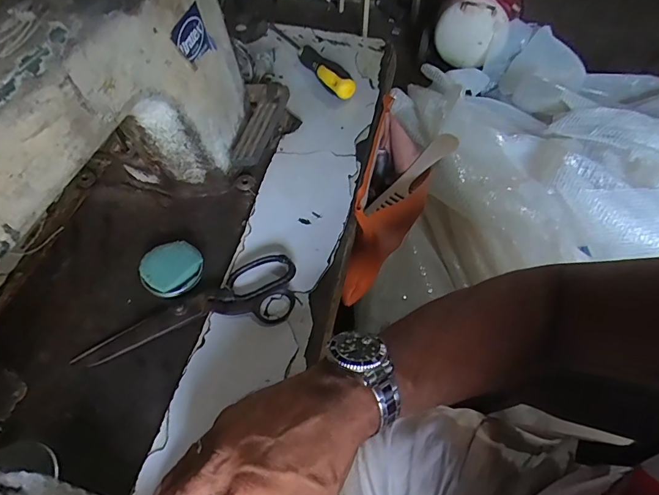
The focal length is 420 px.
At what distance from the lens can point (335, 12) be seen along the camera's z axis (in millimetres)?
2082

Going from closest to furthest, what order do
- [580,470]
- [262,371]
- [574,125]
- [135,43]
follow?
[135,43]
[262,371]
[580,470]
[574,125]

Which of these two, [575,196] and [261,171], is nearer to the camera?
[261,171]

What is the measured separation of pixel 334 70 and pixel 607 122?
0.96 metres

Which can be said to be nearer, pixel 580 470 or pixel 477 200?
pixel 580 470

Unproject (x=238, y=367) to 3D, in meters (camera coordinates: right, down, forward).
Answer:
(-0.074, 0.098, 0.342)

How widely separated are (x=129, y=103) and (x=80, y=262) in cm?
18.9

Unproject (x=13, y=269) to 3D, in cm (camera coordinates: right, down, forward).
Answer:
(-29.7, 2.1, 39.3)

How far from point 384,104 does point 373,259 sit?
0.20 meters

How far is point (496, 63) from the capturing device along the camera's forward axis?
152.7 centimetres

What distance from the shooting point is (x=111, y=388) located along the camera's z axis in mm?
333

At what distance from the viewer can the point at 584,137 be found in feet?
3.77

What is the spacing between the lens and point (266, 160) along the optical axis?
0.48 metres

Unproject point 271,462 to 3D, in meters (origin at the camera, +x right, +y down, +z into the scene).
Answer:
(-0.033, 0.121, 0.236)

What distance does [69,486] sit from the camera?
293mm

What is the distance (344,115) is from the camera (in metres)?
0.50

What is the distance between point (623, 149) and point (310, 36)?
3.070 ft

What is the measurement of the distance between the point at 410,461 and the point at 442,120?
874mm

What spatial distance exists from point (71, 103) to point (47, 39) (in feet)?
0.11

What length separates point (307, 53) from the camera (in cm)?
55.3

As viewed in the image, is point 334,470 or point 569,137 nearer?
point 334,470

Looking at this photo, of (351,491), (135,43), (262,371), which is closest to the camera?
(135,43)

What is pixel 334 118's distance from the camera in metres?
0.49
